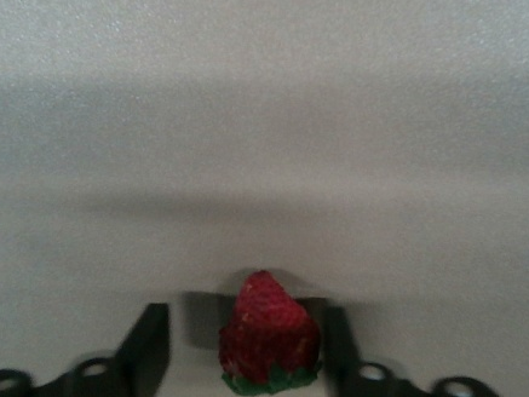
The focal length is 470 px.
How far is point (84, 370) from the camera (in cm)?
11.4
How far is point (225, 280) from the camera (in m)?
0.16
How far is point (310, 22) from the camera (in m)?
0.14
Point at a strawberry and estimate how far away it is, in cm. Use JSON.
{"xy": [269, 340], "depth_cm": 13.6}
